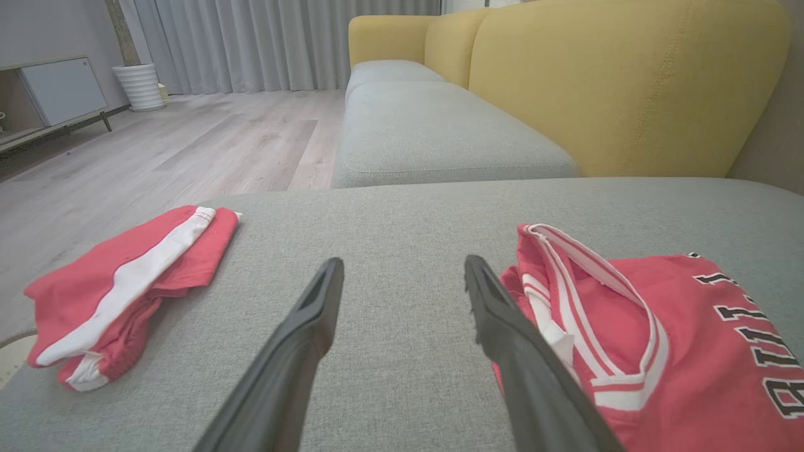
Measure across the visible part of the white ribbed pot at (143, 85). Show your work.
Actual size ~ 28.1 cm
Endpoints: (124, 91), (157, 81)
Size in pixels = sqrt((157 - 124)**2 + (91 - 81)**2) = 34 px
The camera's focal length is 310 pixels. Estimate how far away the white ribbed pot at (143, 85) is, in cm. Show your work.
Depth = focal length * actual size / size in pixels = 310 * 28.1 / 34 = 256.2 cm
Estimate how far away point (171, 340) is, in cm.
24.3
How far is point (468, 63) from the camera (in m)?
1.525
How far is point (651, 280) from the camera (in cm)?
23.7
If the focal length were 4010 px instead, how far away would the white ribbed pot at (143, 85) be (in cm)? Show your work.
Depth = focal length * actual size / size in pixels = 4010 * 28.1 / 34 = 3314.1 cm
